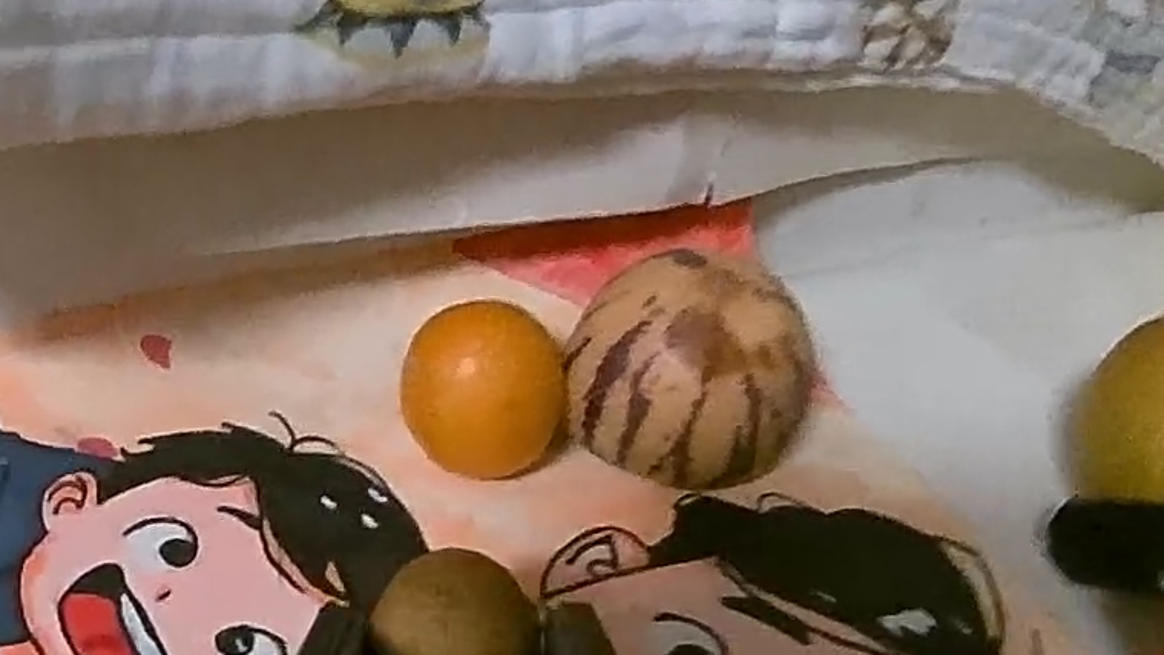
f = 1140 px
1. Sweeping the small brown round fruit located at (454, 631) away from the brown striped fruit located at (692, 388) means moving it which way in the image, left or right?
left
2. Asked which side of the small orange fruit located at (482, 388) the brown striped fruit located at (692, 388) is on, which answer would be a lie, right or left?
left
3. If the photo is trimmed a little at a time from the bottom, which of the brown striped fruit located at (692, 388) or the small brown round fruit located at (454, 631) gets cut off first?
the small brown round fruit
4. After rotating the image 180 degrees, would the brown striped fruit located at (692, 388) be shown higher than the small brown round fruit located at (454, 631)?
no
